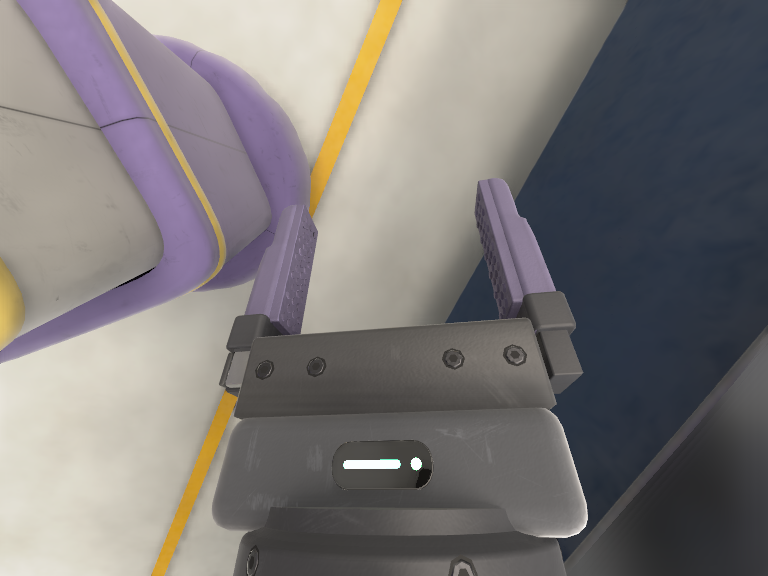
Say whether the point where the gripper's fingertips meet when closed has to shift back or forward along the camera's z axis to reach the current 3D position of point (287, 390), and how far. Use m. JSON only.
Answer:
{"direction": "back", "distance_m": 0.058}

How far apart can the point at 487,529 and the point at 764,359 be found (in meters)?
0.081

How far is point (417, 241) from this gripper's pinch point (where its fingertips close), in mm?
717

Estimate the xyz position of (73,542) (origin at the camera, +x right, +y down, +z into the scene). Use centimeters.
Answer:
(-96.4, 79.0, 93.0)

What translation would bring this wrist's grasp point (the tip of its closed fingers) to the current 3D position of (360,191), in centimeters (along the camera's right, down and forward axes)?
(-6.2, -20.9, 62.8)

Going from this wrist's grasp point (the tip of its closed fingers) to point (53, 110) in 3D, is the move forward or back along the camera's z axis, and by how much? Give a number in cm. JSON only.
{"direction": "forward", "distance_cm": 4.9}

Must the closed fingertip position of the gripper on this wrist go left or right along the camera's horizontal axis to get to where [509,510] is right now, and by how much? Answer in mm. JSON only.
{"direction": "right", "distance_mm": 18}

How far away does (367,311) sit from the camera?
871 mm

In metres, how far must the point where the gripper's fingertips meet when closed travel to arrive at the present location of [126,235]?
0.187

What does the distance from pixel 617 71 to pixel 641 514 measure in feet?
2.278

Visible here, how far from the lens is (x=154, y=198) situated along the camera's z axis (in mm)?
225

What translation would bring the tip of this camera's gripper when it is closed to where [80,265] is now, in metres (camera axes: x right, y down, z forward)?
(-0.164, 0.022, 0.033)

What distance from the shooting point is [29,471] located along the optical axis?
0.822 meters

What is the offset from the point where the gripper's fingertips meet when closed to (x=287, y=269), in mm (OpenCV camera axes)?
(-36, 27, -22)

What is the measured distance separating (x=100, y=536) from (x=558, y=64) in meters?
1.899

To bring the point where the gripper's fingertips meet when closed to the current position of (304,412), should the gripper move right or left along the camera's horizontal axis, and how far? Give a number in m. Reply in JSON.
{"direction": "left", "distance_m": 0.020}

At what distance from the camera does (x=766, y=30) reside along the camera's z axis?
339 mm

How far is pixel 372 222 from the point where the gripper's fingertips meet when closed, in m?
0.676

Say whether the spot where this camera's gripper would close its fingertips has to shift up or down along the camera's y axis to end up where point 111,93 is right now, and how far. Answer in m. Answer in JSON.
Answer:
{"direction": "up", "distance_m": 0.097}

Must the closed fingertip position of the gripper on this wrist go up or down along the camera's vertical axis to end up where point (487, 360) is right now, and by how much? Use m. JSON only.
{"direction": "down", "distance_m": 0.049}
